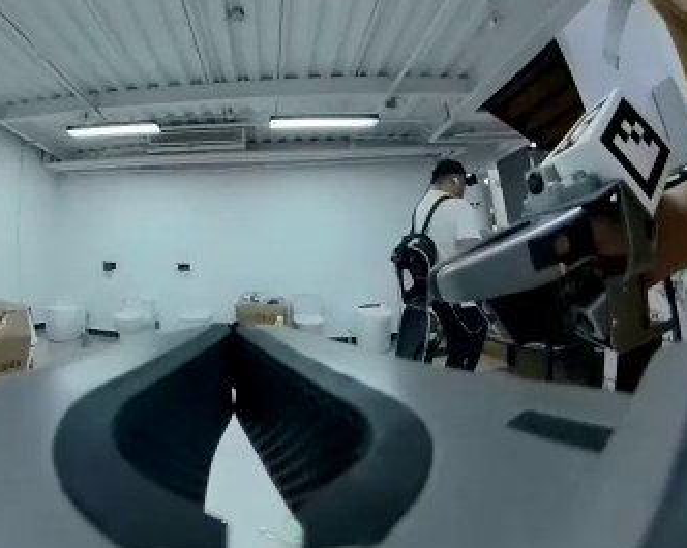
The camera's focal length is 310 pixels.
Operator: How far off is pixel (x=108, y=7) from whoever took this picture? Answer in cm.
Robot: Its depth is about 119.5 centimetres.
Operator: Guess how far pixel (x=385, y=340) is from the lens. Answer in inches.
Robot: The depth is 164.7 inches.
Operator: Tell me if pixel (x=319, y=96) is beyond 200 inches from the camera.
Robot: no
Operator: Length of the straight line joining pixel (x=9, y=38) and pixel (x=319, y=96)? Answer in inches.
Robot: roughly 115.8 inches
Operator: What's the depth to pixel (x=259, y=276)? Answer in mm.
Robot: Estimated at 4171 millimetres.
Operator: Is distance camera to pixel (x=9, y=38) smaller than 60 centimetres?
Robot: no
